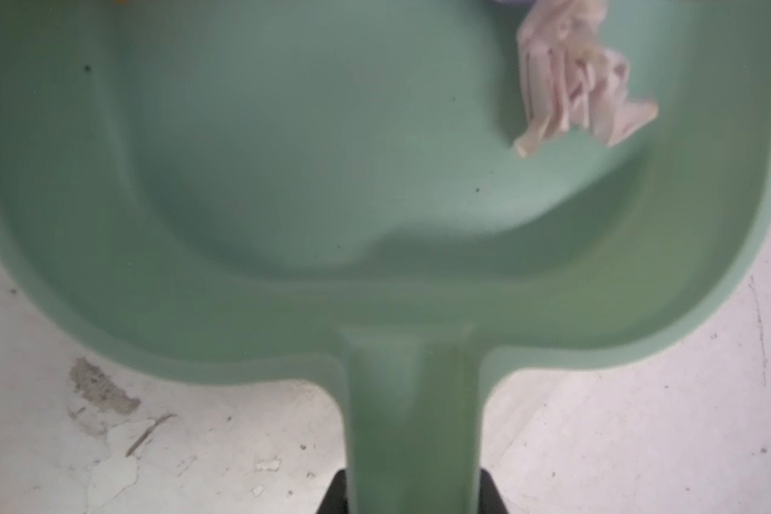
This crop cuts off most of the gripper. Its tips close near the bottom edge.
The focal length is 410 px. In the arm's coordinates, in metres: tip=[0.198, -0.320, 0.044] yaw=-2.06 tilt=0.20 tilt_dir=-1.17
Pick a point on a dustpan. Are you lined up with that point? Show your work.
Dustpan: at (254, 193)
Going straight down, the gripper lands at: (398, 414)
Offset right in the picture ≈ -0.034 m
Offset up in the picture ≈ 0.064 m
Picture right, in the arm's axes = (cos(yaw), sin(yaw)) = (cos(-2.06), sin(-2.06)) = (-0.470, -0.883)
Picture up, in the arm's axes = (-sin(yaw), cos(yaw)) = (0.883, -0.470)
Move = offset right × picture right + offset up × picture up = -0.034 × (-0.470, -0.883) + 0.064 × (0.883, -0.470) = (0.072, 0.000) m
Goal = tip + move = (0.198, -0.320) + (0.072, 0.000) = (0.270, -0.320) m
Distance to move = √(0.072² + 0.000²) = 0.072 m
Lined up (within 0.02 m)? 0.072 ≥ 0.02, so no
